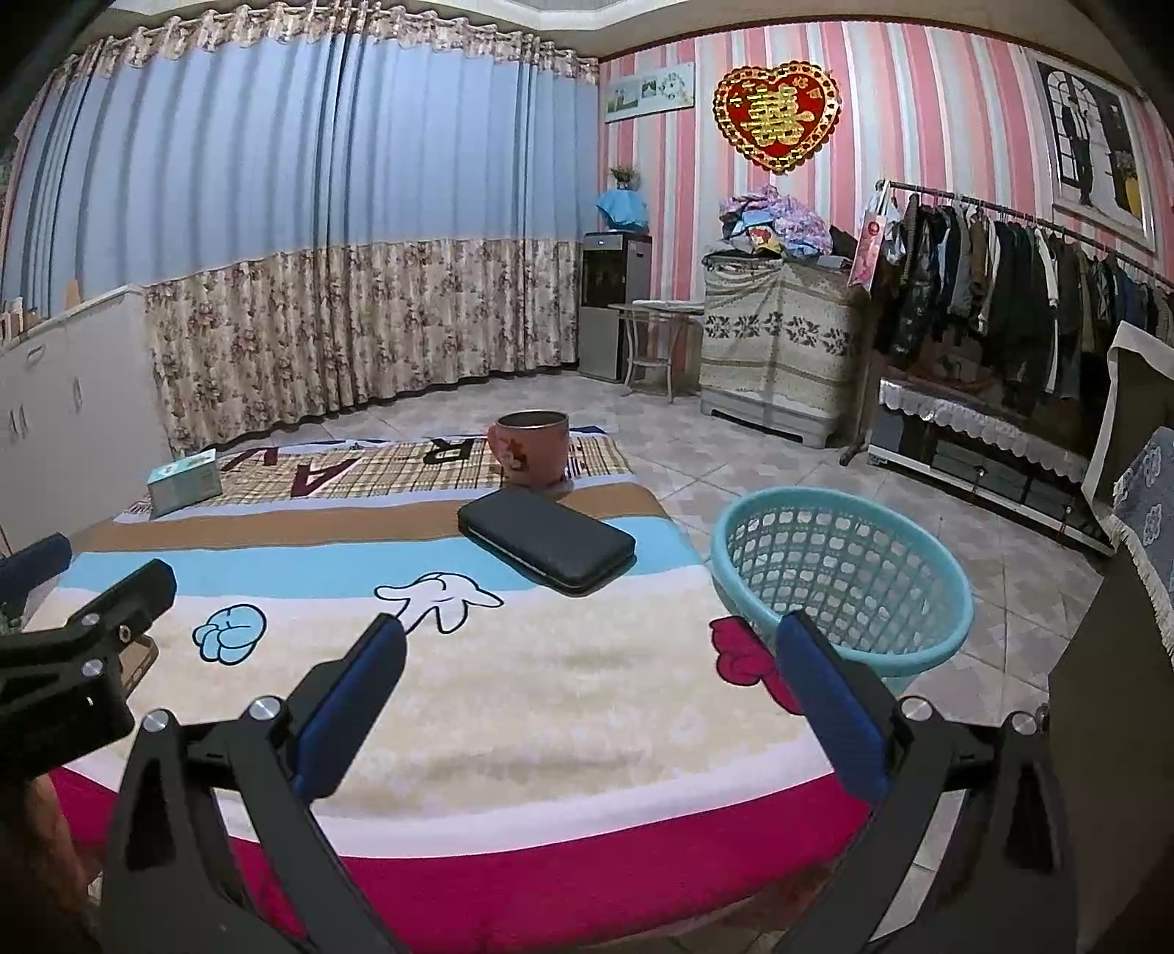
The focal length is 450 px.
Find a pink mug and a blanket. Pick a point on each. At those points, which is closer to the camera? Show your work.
Pink mug: pixel (527, 442), depth ≈ 44.8 cm
Blanket: pixel (569, 770), depth ≈ 19.3 cm
Compare the depths: 19.3 < 44.8
Answer: blanket
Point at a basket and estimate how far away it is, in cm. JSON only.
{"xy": [874, 581], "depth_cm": 41.4}
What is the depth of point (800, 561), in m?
0.461
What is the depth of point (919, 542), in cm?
36.4
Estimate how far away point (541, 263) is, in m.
2.818
